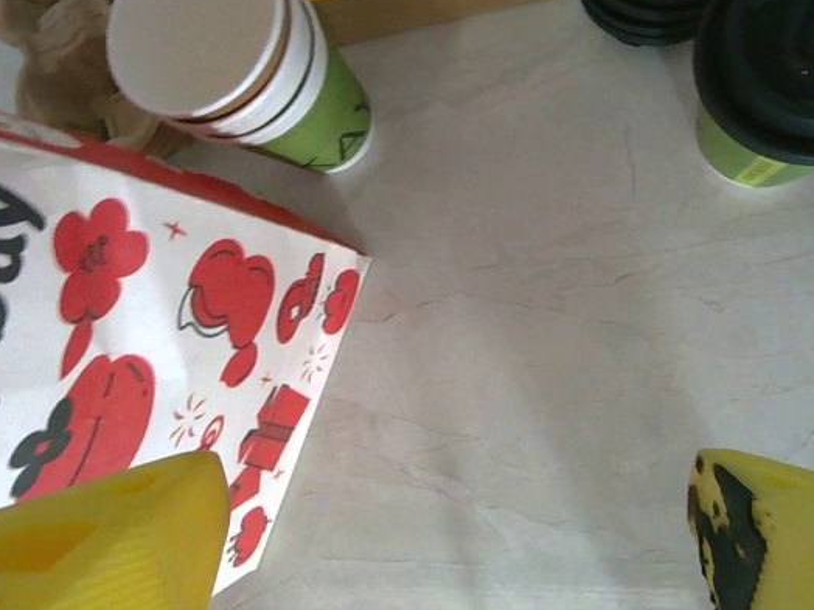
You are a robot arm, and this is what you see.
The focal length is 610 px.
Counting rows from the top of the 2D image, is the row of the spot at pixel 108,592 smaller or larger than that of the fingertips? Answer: The row number is larger for the spot at pixel 108,592.
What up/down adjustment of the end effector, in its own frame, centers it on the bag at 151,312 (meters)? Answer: You'd move 0.040 m down.
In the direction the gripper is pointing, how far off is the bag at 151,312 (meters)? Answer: Still 0.114 m.
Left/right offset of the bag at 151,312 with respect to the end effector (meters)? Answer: Around 0.106 m to the left.
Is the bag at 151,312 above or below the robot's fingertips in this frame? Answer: In the frame, the bag at 151,312 is above the robot's fingertips.
